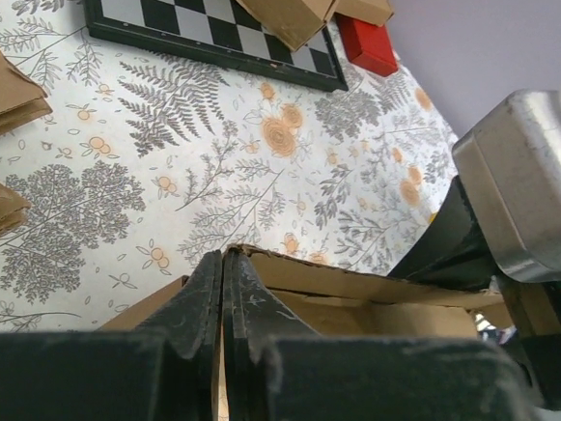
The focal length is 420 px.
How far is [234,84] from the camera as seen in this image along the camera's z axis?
422 millimetres

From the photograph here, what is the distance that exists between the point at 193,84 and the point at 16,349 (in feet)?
1.26

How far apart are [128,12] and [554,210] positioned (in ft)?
1.15

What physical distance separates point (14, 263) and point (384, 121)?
49.7 centimetres

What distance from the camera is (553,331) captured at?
147 mm

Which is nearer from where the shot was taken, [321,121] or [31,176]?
[31,176]

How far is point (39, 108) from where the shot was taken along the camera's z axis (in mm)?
228

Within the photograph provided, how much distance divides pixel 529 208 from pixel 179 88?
327 millimetres

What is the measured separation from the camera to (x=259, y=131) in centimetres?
42.1

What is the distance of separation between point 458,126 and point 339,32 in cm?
28.6

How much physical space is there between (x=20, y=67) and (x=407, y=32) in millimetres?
607

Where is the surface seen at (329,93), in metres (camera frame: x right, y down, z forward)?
(0.060, -0.147, 0.531)

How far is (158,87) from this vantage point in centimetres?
35.7

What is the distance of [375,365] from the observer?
3.3 cm

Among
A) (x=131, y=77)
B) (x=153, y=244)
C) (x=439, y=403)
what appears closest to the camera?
(x=439, y=403)

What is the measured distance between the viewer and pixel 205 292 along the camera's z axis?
0.329 ft

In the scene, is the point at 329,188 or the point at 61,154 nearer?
the point at 61,154

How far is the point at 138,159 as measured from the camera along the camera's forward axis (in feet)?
1.05

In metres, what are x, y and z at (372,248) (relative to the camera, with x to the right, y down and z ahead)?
(0.099, 0.042, 0.473)

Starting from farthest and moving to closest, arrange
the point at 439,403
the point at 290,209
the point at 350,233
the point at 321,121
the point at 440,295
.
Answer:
1. the point at 321,121
2. the point at 350,233
3. the point at 290,209
4. the point at 440,295
5. the point at 439,403

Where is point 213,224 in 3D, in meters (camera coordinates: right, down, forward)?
(-0.057, 0.012, 0.344)

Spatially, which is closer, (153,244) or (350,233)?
(153,244)

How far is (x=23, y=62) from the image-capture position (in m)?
0.28
